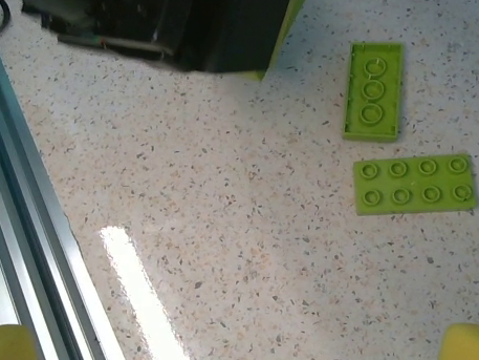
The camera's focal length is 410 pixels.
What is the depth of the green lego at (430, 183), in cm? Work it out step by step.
True size ≈ 6.3 cm
Edges: (355, 189), (472, 181)
Size in the image = √((472 − 355)² + (189 − 181)²) = 117 px
Depth = focal length × true size ÷ size in the image = 410 × 6.3 ÷ 117 = 22.1 cm
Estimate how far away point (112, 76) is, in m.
0.31
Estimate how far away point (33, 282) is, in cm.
28.4
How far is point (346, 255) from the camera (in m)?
0.24
